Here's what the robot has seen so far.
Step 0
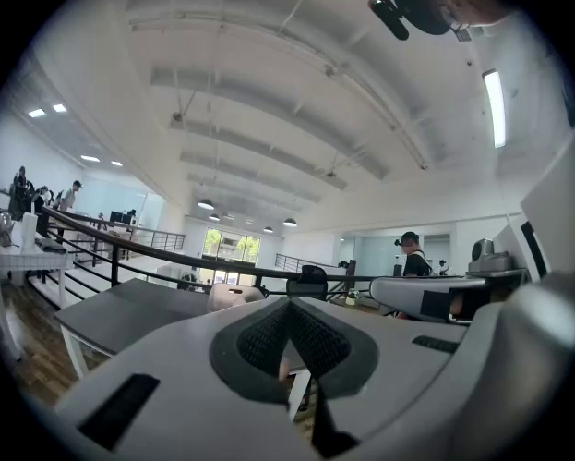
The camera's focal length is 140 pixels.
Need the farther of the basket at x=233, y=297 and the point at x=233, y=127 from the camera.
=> point at x=233, y=127
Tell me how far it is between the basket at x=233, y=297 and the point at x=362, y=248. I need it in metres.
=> 5.77
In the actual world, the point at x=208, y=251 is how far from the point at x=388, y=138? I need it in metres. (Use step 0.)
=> 7.52
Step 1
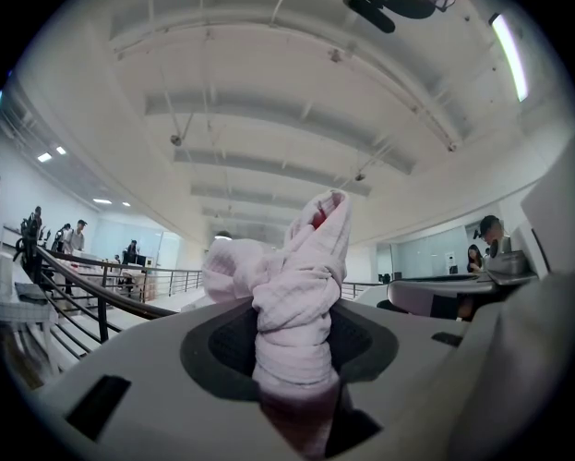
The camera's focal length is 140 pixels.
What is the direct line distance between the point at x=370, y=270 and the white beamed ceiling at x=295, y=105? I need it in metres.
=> 4.56
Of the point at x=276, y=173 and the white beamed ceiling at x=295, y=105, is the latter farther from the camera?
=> No.
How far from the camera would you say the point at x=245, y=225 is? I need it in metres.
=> 6.06
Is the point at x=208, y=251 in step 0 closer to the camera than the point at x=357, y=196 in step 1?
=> No.
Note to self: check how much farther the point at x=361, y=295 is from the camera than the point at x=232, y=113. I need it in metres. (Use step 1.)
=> 0.78
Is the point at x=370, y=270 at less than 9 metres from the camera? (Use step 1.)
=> Yes.
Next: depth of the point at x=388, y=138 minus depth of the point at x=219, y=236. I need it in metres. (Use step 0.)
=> -4.10
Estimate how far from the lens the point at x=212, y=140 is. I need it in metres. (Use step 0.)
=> 3.09
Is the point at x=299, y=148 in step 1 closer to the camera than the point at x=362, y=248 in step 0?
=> Yes.
